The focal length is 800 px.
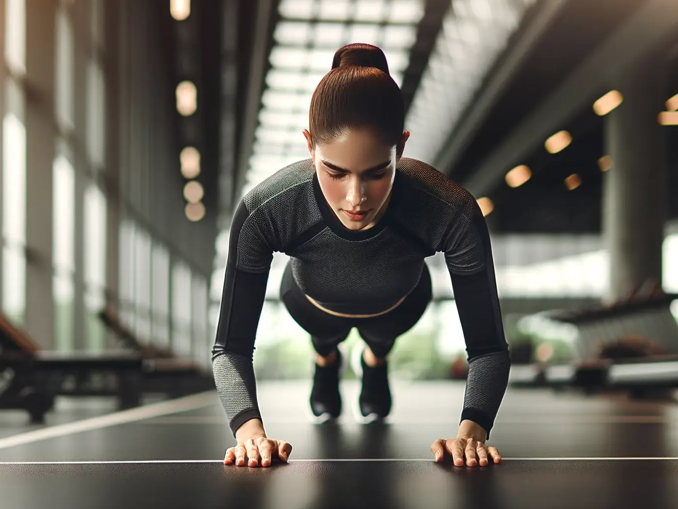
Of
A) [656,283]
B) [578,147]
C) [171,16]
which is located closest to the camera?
[656,283]

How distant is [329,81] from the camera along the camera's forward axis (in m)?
2.05

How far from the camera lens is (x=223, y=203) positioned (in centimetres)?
3375

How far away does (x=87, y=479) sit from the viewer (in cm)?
190

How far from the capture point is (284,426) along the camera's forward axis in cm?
396

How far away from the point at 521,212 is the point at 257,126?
12889mm

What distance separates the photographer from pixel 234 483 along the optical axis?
70.4 inches

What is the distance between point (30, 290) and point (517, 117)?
523 inches

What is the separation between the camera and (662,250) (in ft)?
44.7

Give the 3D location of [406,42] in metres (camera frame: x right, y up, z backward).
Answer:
(1.35, 4.27, -16.19)

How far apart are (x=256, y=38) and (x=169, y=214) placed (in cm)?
1034

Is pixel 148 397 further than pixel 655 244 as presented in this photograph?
No

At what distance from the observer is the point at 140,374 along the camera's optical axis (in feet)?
21.8

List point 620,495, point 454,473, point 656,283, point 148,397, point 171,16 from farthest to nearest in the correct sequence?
point 171,16
point 656,283
point 148,397
point 454,473
point 620,495

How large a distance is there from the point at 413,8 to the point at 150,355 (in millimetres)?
8147

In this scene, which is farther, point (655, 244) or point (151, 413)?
point (655, 244)

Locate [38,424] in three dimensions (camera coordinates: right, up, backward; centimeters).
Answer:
(-161, -91, -431)

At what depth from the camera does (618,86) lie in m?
14.5

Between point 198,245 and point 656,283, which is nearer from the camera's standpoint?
point 656,283

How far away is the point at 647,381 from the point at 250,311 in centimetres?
586

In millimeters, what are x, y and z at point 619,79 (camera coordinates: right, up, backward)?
(5021, 3130, -14427)

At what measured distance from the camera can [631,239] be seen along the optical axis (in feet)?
45.0

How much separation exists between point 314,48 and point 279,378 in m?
15.8
